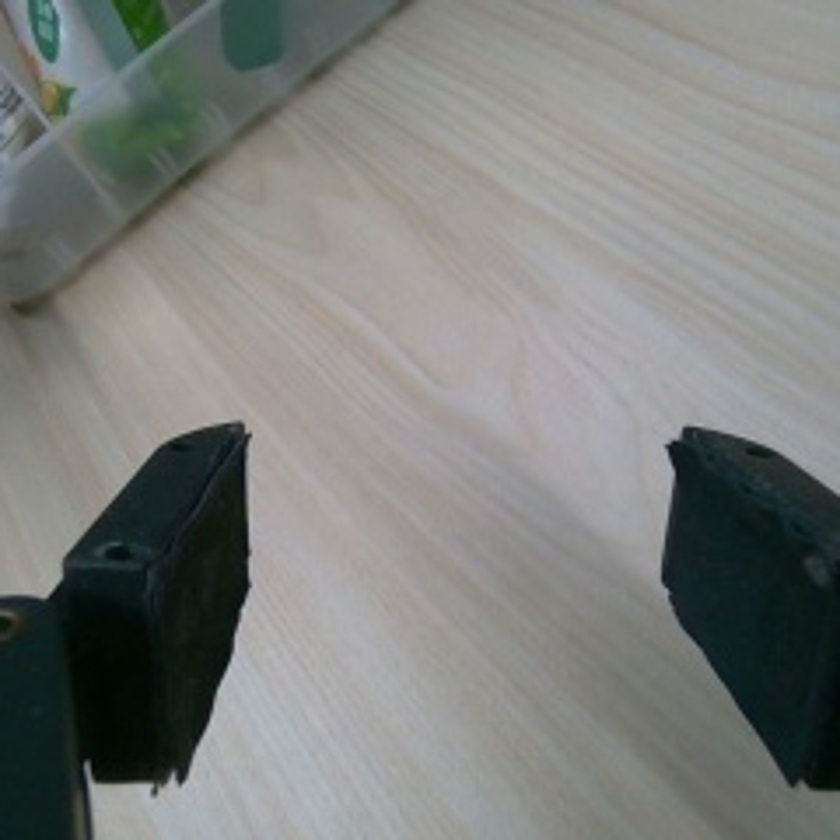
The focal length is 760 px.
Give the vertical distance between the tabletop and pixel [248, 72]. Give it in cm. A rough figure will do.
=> 2 cm
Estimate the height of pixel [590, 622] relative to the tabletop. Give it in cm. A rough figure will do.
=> 0 cm
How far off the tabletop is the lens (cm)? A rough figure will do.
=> 17 cm
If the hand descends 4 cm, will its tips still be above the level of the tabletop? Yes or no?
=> yes
